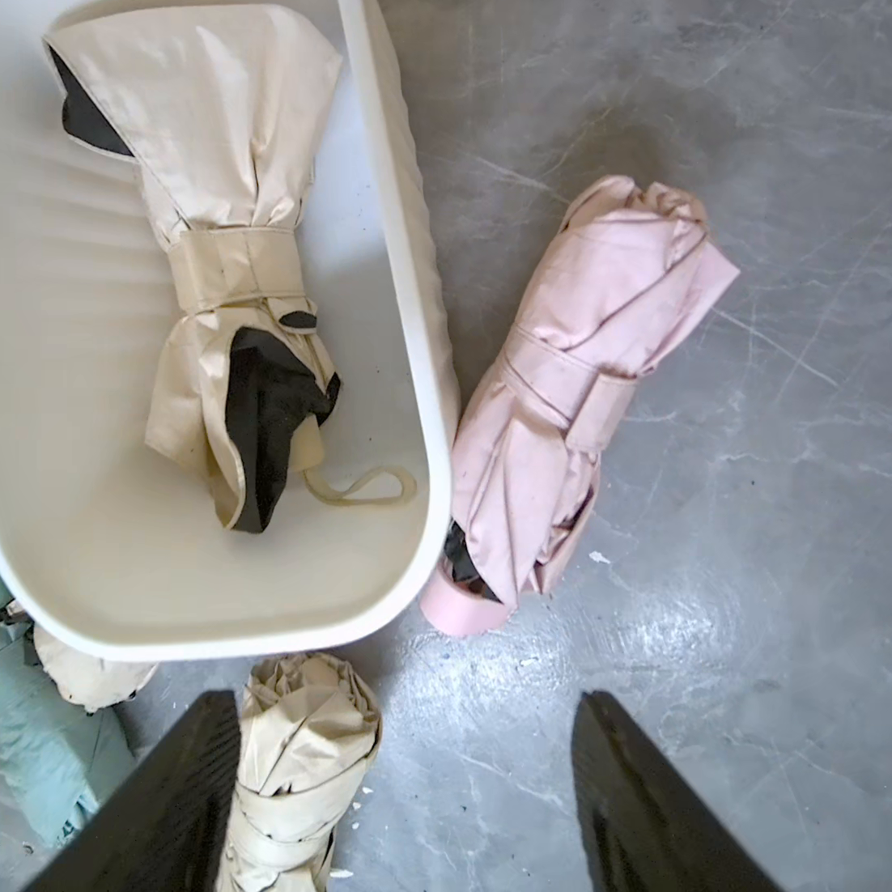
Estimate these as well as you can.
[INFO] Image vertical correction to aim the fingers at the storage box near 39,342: up
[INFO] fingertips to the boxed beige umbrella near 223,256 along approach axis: 172 millimetres
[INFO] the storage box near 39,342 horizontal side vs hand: left
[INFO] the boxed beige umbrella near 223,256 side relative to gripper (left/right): left
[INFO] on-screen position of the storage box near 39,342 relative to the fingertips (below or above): above
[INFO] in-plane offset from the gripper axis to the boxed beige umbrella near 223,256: left by 75 millimetres, up by 39 millimetres
